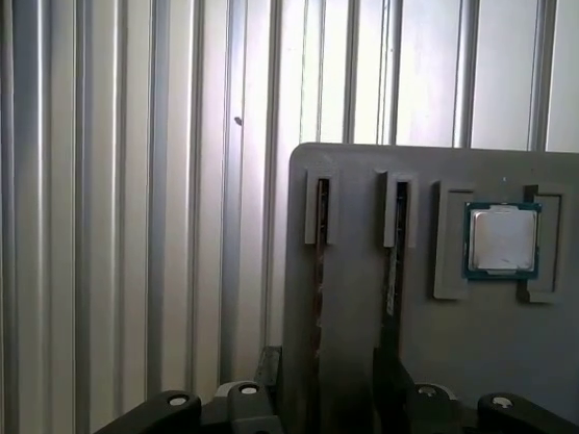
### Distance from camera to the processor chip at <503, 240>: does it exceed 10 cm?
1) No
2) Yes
2

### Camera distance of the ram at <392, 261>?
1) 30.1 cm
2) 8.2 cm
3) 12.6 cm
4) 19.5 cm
4

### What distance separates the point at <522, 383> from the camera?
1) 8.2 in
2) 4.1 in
1

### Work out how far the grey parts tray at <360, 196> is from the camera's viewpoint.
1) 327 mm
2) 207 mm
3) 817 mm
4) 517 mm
2

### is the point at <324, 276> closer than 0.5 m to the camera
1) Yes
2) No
1

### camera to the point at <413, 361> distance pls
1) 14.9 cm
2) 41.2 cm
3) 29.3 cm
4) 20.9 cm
4

